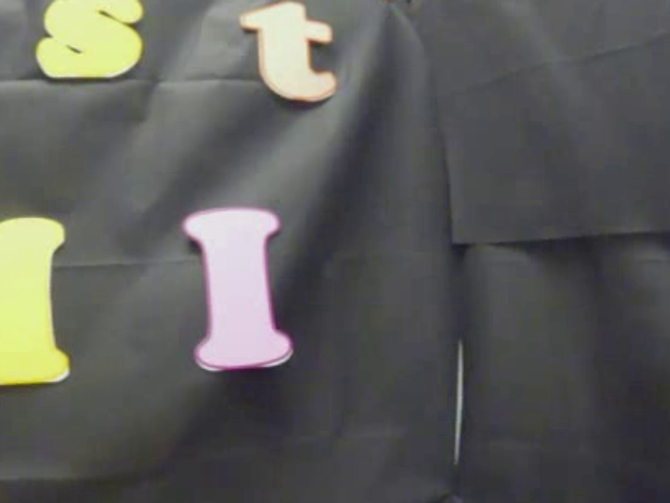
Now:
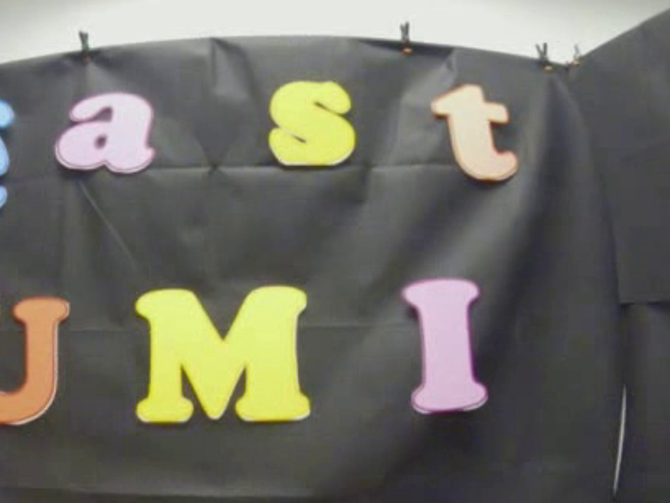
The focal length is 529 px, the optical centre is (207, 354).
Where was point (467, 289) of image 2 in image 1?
[265, 220]
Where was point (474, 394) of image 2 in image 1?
[275, 346]
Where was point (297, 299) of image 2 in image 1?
[52, 232]
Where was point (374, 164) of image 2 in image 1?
[161, 79]
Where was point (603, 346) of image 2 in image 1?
[437, 292]
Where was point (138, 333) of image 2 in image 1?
out of view
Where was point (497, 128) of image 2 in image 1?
[316, 47]
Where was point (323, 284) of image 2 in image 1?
[86, 215]
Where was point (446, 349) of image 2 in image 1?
[237, 292]
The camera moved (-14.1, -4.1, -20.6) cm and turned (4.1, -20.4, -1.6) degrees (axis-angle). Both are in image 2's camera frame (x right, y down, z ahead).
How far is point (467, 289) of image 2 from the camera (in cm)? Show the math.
Same point in image 1: (265, 220)
Lens distortion: too large to triangulate
Depth by eye ≈ 105.9 cm
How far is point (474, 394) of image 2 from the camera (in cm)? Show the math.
Same point in image 1: (275, 346)
Lens distortion: too large to triangulate
Depth by eye ≈ 103.3 cm
